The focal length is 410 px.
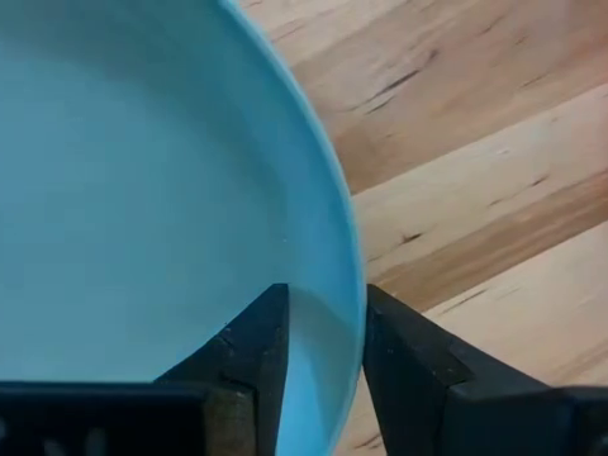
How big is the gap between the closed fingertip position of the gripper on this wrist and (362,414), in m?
0.046

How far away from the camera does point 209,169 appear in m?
0.093

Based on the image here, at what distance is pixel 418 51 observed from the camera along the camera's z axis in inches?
3.99

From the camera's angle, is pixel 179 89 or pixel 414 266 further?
pixel 414 266

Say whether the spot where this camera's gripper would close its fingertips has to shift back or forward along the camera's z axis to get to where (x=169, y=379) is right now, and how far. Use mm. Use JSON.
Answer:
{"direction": "back", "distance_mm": 50}

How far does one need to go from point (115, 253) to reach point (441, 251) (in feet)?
0.287

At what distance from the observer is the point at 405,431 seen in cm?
7.4

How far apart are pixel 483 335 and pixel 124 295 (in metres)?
0.110

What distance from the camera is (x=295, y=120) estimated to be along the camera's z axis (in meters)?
0.092

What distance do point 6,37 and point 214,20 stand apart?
1.56 inches

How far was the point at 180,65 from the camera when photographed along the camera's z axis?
0.277 feet

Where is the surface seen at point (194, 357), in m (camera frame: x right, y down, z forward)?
(-0.018, 0.021, 0.065)

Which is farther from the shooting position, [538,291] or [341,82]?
[538,291]

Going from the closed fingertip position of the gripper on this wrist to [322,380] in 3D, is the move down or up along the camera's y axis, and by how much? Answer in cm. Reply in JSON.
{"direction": "down", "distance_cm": 1.9}

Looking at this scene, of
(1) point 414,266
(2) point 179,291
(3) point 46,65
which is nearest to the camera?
(3) point 46,65

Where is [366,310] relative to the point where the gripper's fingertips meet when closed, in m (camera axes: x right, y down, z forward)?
(0.008, -0.001, -0.016)

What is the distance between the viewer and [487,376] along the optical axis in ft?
0.201

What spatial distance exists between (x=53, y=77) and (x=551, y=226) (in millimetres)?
140

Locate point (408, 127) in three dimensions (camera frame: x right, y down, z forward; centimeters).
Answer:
(2.7, -2.6, 10.6)

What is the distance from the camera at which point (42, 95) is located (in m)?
0.080

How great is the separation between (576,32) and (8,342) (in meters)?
0.163

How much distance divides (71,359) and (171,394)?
7.7 centimetres

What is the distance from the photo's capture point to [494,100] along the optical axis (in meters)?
0.111

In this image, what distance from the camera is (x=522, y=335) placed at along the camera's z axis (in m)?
0.140

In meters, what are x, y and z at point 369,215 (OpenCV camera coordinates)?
(0.017, -0.003, 0.110)

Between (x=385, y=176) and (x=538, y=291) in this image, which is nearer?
(x=385, y=176)

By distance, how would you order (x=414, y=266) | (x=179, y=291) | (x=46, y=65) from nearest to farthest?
(x=46, y=65) → (x=179, y=291) → (x=414, y=266)
